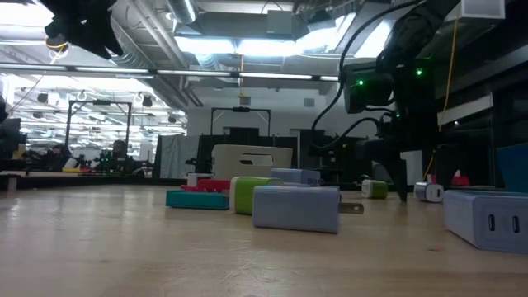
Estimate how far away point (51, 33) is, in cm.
50.7
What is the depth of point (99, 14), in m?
0.428
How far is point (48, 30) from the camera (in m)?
0.503
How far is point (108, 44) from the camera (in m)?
0.497
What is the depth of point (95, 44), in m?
0.532
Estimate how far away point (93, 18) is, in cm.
42.7
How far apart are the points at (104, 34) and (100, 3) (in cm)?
7.1
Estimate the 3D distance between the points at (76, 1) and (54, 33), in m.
0.094
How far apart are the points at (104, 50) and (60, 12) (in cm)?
9.9
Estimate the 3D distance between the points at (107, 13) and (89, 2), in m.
0.056
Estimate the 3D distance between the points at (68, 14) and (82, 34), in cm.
6.7
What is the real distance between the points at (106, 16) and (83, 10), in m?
0.051
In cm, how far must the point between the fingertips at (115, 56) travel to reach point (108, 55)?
2.2
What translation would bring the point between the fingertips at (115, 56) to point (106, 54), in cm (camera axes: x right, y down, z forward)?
-2.1, -0.6, 0.7
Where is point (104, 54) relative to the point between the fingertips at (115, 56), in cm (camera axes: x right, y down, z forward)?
-2.4, -0.5, 0.3
